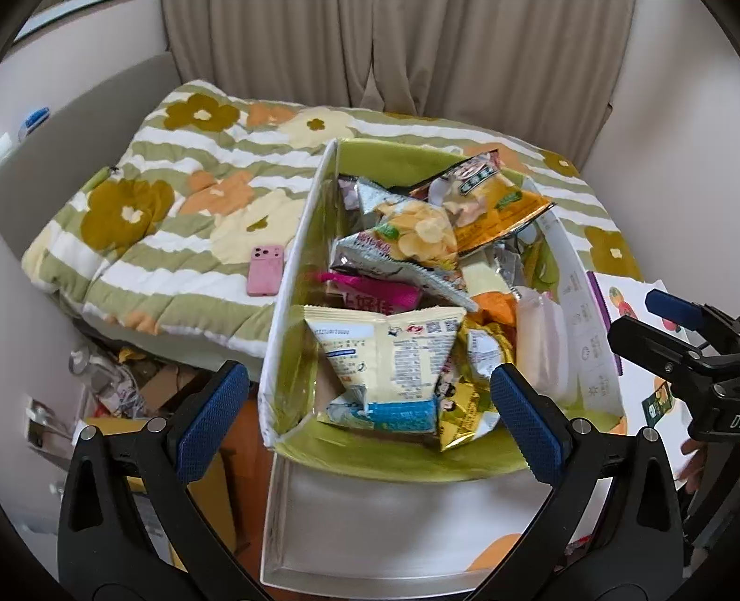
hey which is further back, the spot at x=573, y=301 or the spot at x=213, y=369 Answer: spot at x=213, y=369
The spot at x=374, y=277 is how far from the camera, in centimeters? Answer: 22.2
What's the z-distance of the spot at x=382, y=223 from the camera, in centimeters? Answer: 20.5
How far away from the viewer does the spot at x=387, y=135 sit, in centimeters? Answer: 92.5
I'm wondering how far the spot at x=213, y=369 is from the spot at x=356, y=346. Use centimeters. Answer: 59.0
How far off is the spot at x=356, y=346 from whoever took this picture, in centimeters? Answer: 19.6
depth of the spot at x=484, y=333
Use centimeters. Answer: 19.9
